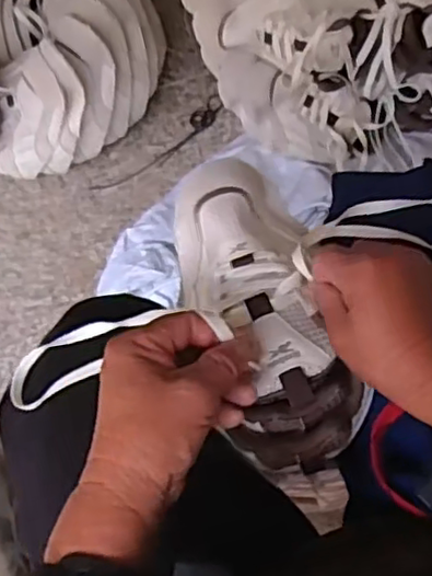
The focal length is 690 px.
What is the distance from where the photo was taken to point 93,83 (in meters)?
0.93

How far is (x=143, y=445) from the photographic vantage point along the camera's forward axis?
1.142 ft

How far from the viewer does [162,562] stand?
13.27 inches

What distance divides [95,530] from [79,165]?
0.77 metres

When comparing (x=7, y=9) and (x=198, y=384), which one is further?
(x=7, y=9)

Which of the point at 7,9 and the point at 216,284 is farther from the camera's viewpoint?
the point at 7,9

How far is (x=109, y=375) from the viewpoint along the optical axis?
0.37 metres

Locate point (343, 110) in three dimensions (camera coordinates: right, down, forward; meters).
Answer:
(0.168, -0.231, 0.904)

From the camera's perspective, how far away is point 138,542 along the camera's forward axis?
1.089 ft

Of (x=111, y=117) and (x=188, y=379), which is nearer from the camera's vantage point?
(x=188, y=379)

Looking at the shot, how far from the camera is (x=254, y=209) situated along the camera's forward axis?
505 mm

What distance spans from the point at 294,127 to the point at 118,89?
0.788 feet

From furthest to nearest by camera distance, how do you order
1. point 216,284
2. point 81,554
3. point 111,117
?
point 111,117 > point 216,284 > point 81,554

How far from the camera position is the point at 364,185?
0.55 metres

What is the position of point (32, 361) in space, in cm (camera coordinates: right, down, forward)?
(-12.8, 5.3, 50.2)

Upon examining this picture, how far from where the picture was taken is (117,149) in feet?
3.41

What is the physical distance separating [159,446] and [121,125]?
2.348ft

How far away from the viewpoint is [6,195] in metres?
1.05

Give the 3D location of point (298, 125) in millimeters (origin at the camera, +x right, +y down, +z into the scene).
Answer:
(108, -211, 911)

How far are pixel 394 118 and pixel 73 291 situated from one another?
0.49m

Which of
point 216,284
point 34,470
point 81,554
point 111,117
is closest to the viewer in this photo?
point 81,554

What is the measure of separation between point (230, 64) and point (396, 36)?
0.681ft

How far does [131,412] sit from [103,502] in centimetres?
4.6
